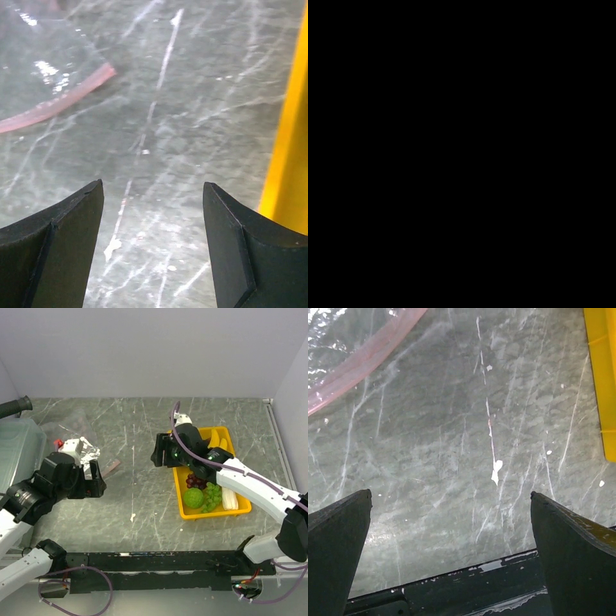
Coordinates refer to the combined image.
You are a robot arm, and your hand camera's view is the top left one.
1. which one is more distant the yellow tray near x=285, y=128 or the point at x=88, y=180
point at x=88, y=180
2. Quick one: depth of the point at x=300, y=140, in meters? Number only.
0.274
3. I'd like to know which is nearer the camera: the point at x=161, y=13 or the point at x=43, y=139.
point at x=161, y=13
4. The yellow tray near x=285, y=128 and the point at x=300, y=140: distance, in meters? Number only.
0.060
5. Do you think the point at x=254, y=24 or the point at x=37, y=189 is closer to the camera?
point at x=254, y=24
